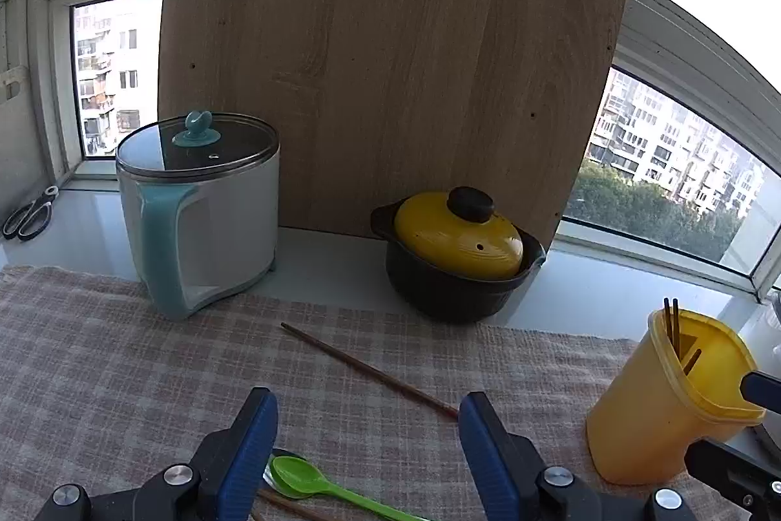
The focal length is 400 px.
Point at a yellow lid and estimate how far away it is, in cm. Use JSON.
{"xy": [455, 231], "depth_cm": 38.4}
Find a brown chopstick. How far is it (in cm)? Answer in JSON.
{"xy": [394, 383], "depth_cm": 35.2}
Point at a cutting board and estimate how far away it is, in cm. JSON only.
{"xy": [408, 56], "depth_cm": 38.8}
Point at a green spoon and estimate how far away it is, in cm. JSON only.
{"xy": [297, 474], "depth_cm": 27.2}
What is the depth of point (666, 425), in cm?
22.9
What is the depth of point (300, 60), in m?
0.391
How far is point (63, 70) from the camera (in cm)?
42.7
